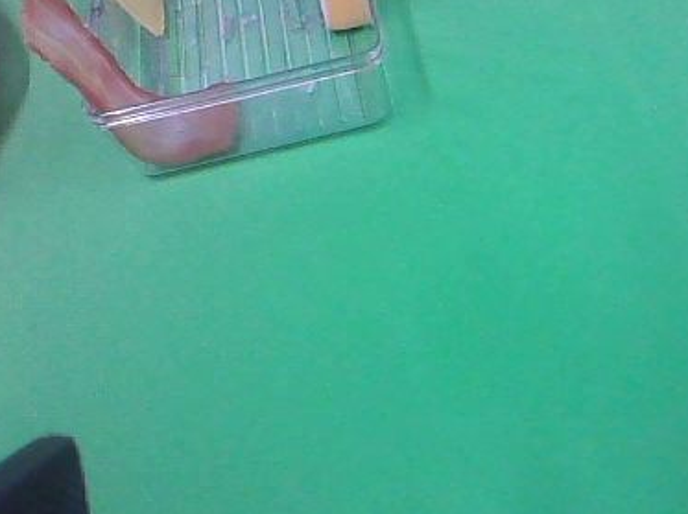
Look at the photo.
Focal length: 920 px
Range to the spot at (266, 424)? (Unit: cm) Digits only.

36.1

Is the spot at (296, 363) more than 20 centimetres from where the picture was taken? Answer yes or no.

yes

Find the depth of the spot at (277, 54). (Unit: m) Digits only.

0.469

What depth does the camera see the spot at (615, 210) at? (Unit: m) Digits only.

0.380

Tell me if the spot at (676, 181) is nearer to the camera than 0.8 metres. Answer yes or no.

yes

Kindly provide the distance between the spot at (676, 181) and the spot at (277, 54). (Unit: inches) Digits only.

8.2

